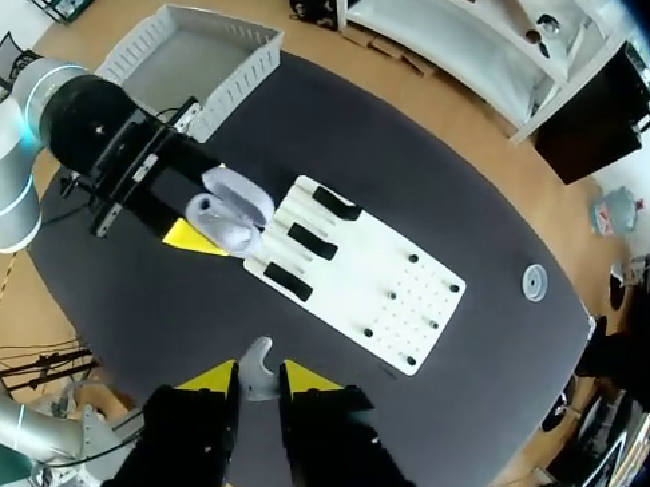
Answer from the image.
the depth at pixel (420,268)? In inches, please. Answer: It's roughly 15.3 inches from the lens.
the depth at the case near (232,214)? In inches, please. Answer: It's roughly 6.2 inches from the lens.
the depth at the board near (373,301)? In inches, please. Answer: It's roughly 15.0 inches from the lens.
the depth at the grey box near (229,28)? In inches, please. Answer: It's roughly 16.0 inches from the lens.
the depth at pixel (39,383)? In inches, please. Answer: It's roughly 24.1 inches from the lens.
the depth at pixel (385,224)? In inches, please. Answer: It's roughly 15.8 inches from the lens.
